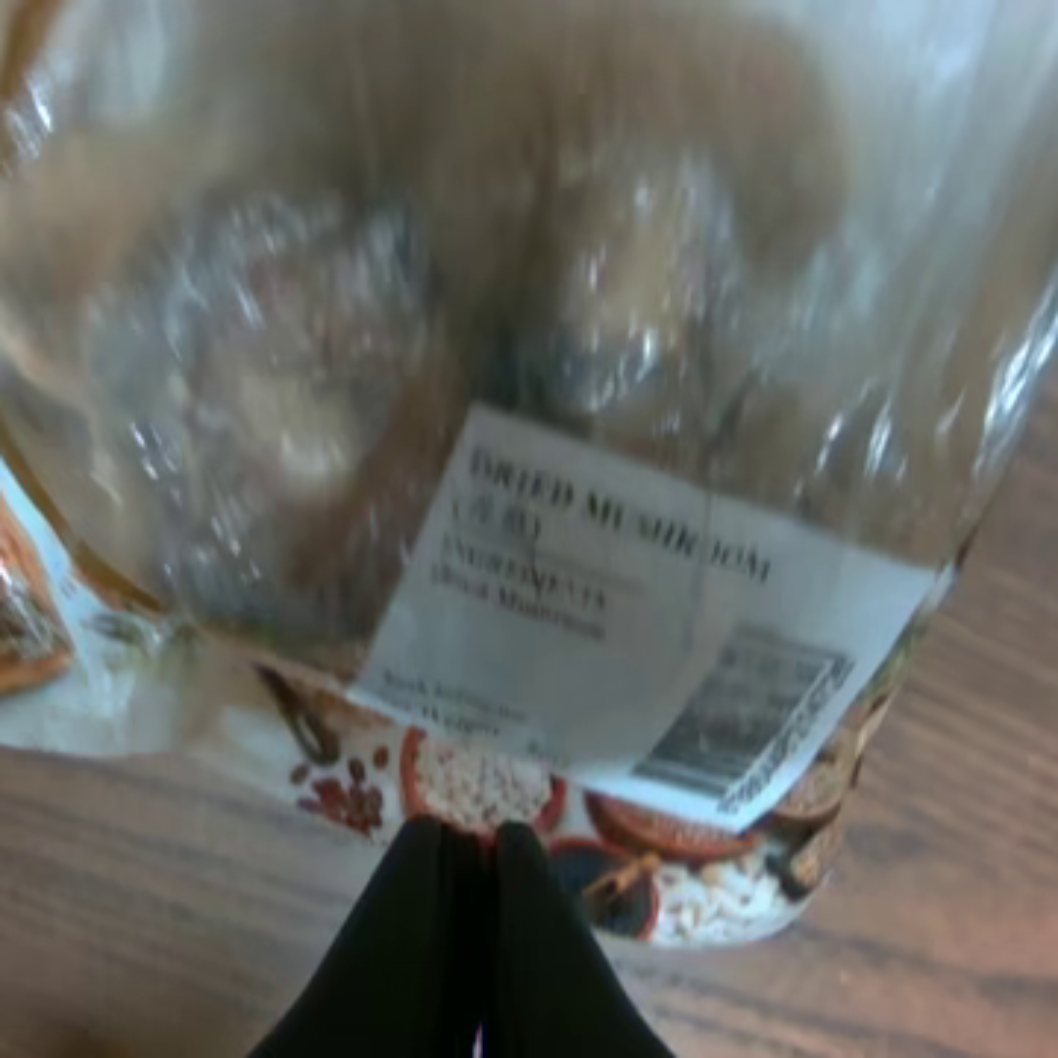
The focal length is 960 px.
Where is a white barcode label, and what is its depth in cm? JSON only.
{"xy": [636, 633], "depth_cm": 9.2}
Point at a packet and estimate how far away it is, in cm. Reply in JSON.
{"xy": [362, 421], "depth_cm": 8.8}
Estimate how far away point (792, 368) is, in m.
0.086
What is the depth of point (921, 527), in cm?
8.8
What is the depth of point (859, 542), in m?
0.088
